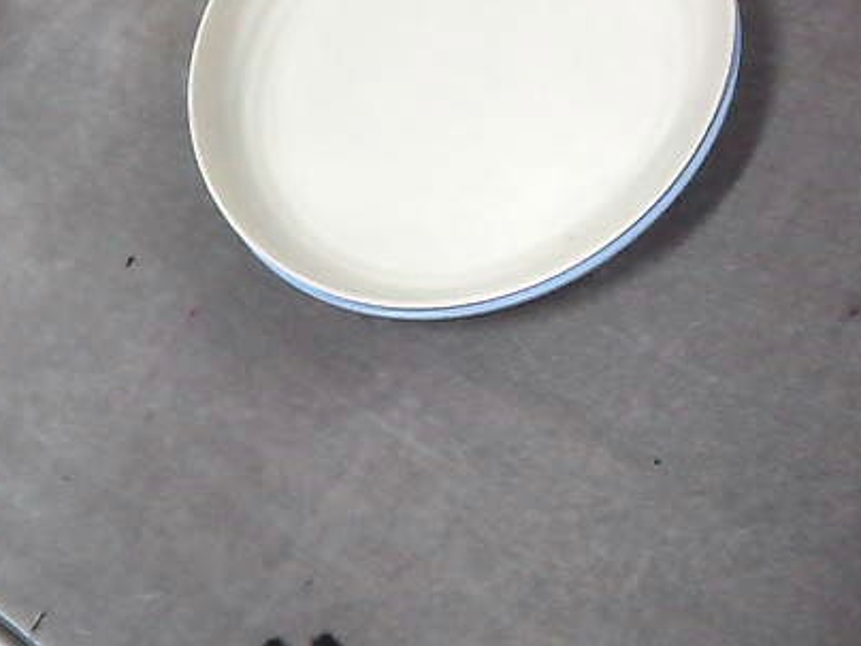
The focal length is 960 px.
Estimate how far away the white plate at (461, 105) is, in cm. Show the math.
True span ≈ 19.6 cm
Opposite edges: (188, 124), (721, 124)
Span in the image = 721 − 188 = 533 px
Depth = focal length × true span / span in the image = 960 × 19.6 / 533 = 35.3 cm
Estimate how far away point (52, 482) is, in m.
0.401
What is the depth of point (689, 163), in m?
0.319
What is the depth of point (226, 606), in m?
0.359
